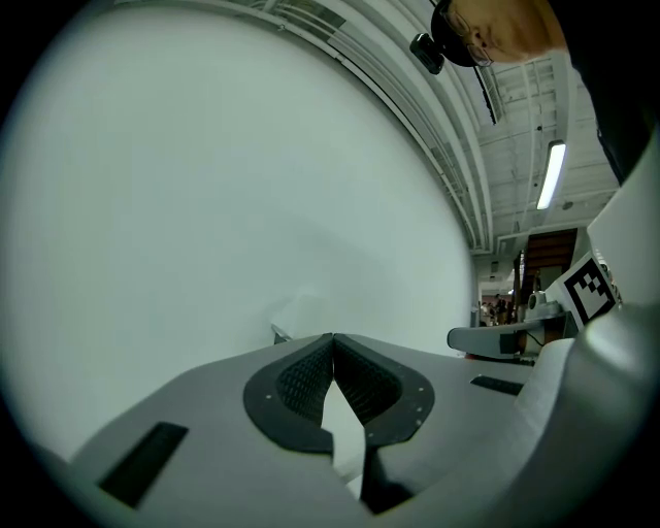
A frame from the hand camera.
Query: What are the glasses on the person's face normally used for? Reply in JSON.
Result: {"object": "glasses", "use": "helping a person see clearly"}
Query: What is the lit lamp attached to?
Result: The lit lamp is on the white ceiling.
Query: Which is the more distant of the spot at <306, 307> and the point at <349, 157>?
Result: the point at <349, 157>
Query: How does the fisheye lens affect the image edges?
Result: Curved distortion and dark corners
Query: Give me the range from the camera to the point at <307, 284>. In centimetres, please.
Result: 37.6 cm
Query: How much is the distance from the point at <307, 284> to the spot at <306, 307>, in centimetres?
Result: 5.8 cm
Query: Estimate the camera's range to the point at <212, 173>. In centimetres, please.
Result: 25.3 cm
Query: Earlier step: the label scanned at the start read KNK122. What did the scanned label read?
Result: KNK122
